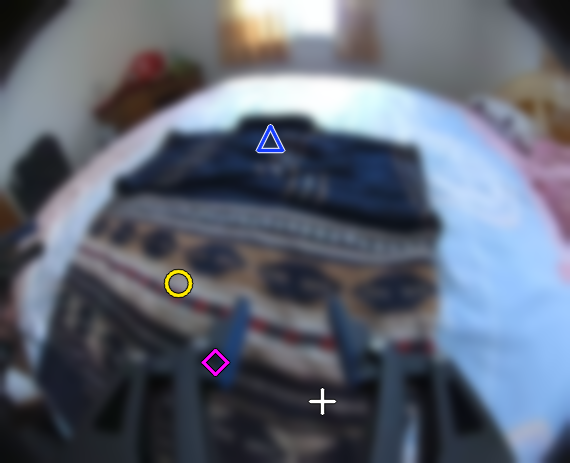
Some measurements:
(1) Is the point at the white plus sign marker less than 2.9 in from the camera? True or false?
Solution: false
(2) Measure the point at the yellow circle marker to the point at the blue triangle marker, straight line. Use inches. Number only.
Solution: 9.5
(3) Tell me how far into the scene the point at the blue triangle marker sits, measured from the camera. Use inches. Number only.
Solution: 11.8
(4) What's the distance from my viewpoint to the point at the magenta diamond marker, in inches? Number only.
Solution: 2.7
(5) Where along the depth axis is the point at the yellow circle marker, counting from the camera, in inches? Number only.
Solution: 6.8
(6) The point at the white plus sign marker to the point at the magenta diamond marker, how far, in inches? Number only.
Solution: 3.3
